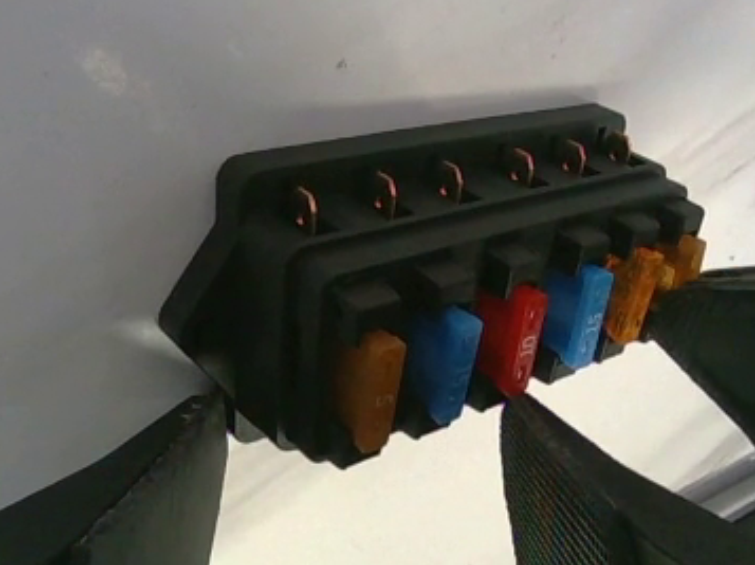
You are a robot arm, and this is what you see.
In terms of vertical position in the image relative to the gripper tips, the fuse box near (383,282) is further up.
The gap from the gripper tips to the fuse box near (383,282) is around 1.4 inches.
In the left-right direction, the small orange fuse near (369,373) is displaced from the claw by 0.3 inches right.
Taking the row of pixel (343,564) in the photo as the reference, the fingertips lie above it.
